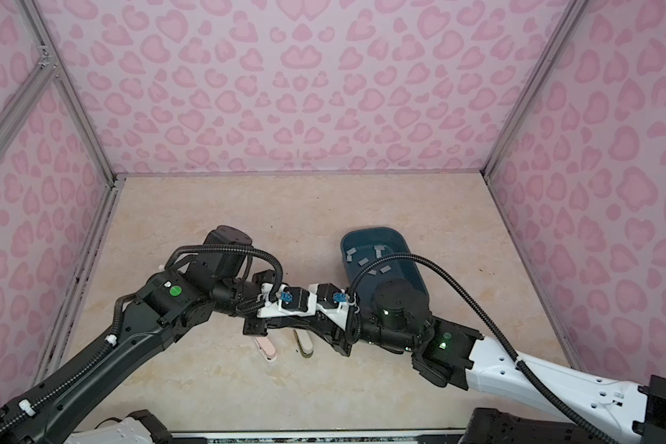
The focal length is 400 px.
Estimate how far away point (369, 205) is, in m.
1.158
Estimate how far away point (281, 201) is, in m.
1.169
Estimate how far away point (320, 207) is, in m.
1.157
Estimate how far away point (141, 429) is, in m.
0.639
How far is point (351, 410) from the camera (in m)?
0.806
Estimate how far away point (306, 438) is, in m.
0.782
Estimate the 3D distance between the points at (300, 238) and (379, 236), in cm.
21.0
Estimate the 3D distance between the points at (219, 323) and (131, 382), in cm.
21.9
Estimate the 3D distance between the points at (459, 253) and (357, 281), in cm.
58.2
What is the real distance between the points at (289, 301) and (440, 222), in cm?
71.8
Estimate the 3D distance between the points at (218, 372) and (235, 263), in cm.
40.5
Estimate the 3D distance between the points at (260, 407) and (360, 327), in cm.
33.2
